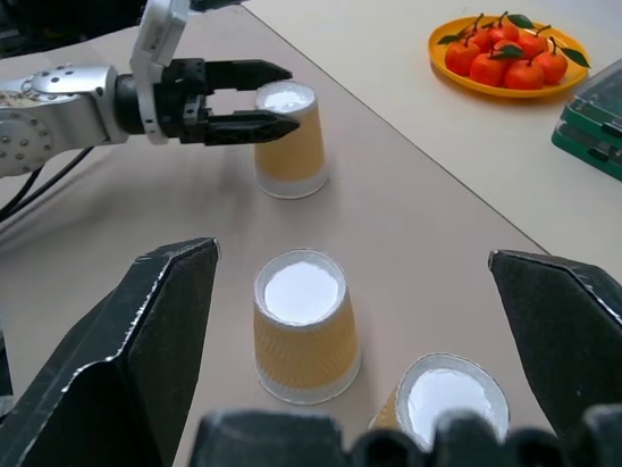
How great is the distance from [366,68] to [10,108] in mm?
397

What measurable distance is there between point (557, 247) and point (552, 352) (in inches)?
13.02

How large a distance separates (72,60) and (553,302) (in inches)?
26.19

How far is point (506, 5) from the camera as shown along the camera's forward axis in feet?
2.28

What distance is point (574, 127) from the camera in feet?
1.42

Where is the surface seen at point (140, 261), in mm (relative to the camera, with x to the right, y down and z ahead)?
(-29, 5, 77)

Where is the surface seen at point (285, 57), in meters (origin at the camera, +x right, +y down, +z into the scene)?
(-0.033, -0.234, 0.592)

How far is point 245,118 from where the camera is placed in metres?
0.35

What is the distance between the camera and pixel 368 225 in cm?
38.9

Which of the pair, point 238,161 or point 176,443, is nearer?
point 176,443

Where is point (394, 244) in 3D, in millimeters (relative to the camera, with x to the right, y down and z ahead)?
(70, 9, 373)

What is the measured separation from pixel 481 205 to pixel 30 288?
0.38 m

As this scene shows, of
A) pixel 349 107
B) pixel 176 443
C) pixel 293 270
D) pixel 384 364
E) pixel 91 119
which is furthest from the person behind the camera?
pixel 349 107

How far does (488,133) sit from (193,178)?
309mm

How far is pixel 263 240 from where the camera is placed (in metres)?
0.38

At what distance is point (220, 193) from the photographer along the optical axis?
415 mm

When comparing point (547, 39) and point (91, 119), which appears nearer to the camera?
point (91, 119)

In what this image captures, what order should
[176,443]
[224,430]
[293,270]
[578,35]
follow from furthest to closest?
[578,35], [293,270], [176,443], [224,430]

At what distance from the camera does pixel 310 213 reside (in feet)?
1.31

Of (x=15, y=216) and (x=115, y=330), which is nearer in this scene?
(x=115, y=330)

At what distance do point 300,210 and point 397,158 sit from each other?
12.1 centimetres

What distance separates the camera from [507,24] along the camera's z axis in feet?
1.82

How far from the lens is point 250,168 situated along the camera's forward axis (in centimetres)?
43.9
